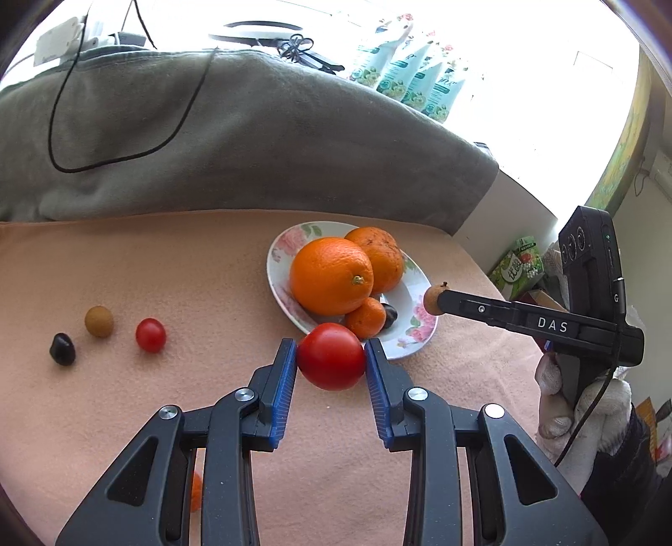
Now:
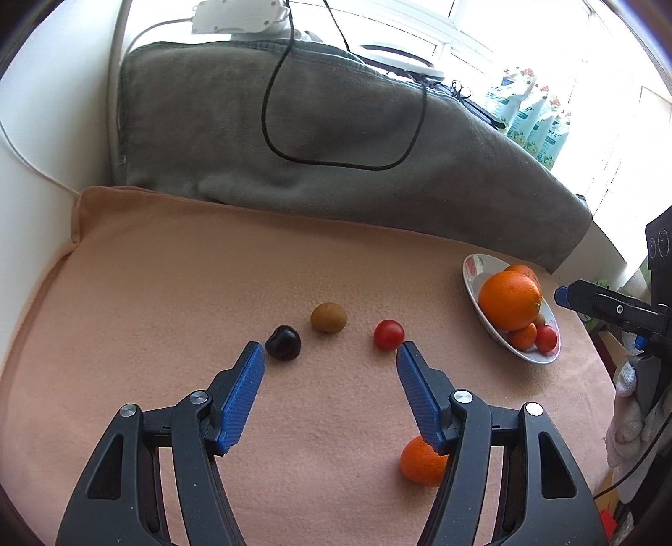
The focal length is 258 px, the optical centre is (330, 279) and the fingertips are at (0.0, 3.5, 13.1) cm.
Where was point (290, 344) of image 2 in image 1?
[64, 350]
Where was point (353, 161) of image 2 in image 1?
[129, 152]
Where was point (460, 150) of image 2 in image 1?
[256, 105]
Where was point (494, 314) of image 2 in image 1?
[305, 297]
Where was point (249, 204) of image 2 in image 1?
[67, 217]
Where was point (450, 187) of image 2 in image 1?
[251, 150]
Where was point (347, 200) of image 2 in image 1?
[138, 193]
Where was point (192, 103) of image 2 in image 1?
[22, 137]
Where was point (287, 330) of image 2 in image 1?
[59, 337]
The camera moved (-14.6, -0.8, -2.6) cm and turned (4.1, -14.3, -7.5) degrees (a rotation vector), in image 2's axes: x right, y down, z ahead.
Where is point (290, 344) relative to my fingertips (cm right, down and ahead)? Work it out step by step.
Same point in image 1: (64, 350)
Lens distortion: too large to triangulate
Depth by eye ≈ 17.3 cm
Right of the camera ≈ -2.8 cm
Down from the camera ≈ 4.5 cm
Offset = (right, down, depth) - fingertips = (-2.8, 4.5, 17.3) - (0.0, 3.5, 13.1) = (-2.8, 1.0, 4.2) cm
Is that point where the fingertips would close? no
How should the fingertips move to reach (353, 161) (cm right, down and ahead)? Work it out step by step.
Same point in image 1: (129, 152)
Lens distortion: too large to triangulate
Depth by eye ≈ 25.1 cm
Right of the camera ≈ 2.3 cm
Down from the camera ≈ -12.4 cm
Offset = (right, down, depth) - fingertips = (2.3, -12.4, 25.1) - (0.0, 3.5, 13.1) = (2.3, -15.9, 12.0) cm
Is that point where the fingertips would close? no
